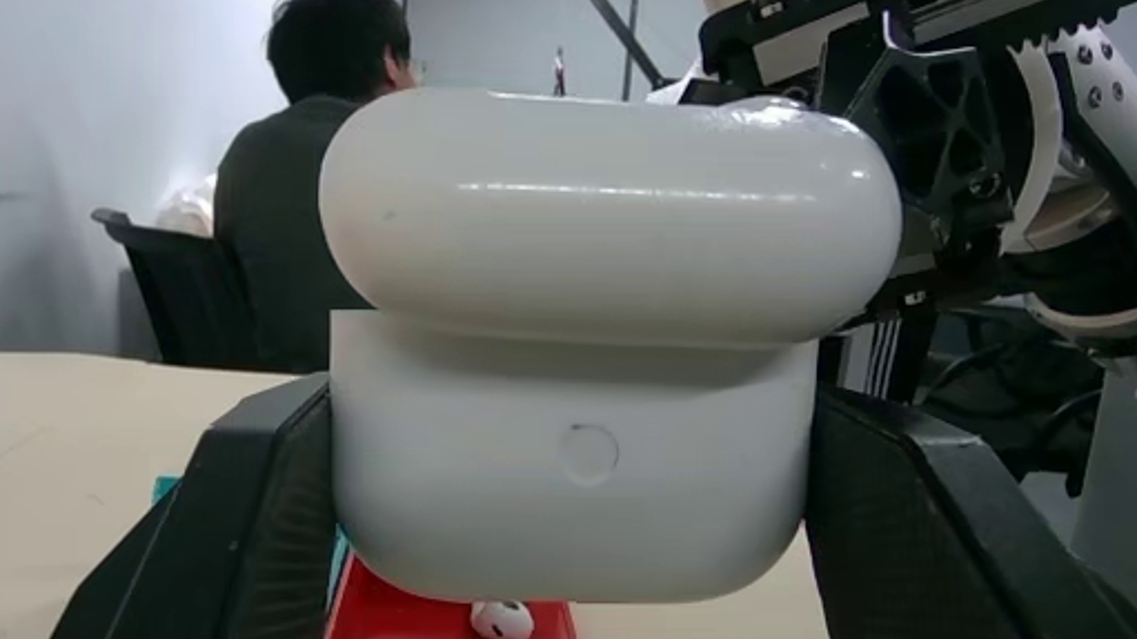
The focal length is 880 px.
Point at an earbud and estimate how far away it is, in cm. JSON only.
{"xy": [501, 622], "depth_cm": 30.5}
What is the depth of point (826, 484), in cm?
9.0
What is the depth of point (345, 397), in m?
0.09
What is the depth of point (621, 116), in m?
0.08
